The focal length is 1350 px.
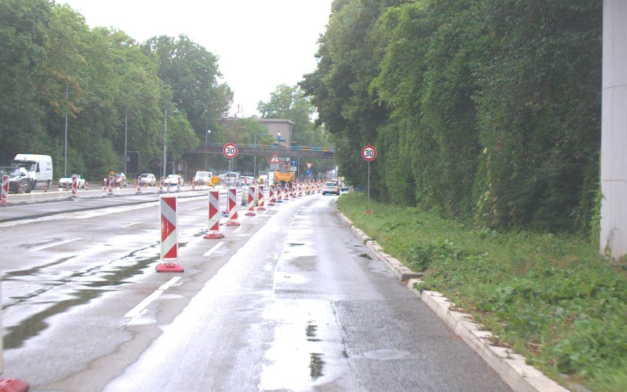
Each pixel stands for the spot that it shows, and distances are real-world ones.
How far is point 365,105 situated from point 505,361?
61.9m

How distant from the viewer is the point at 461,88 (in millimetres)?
37266

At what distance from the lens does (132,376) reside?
10602 millimetres

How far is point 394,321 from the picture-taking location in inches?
598

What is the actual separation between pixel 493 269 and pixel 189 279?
185 inches

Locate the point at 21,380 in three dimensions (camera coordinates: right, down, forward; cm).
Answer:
(-223, 140, 1028)

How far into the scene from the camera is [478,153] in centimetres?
3752

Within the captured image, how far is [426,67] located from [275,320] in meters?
24.3

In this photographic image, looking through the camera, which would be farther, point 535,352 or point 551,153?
point 551,153

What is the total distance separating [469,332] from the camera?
529 inches

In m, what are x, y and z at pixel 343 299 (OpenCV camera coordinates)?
(0.39, 1.34, 17.51)

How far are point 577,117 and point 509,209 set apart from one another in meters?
2.81

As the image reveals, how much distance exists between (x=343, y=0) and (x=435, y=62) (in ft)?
119

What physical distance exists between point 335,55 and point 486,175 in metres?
40.2

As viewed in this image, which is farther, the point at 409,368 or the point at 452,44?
the point at 452,44

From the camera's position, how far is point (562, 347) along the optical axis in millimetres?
11293

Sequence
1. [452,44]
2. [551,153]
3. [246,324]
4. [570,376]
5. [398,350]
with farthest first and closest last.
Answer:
[452,44], [551,153], [246,324], [398,350], [570,376]

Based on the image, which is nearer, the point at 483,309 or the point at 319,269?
the point at 483,309

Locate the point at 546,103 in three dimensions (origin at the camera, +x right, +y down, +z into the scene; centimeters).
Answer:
(493, -196, 2863)

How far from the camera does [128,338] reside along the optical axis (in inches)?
511

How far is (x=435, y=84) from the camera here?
38.6 metres

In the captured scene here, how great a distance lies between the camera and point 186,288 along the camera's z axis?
18641 mm

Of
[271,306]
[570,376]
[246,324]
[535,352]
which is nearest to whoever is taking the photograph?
[570,376]
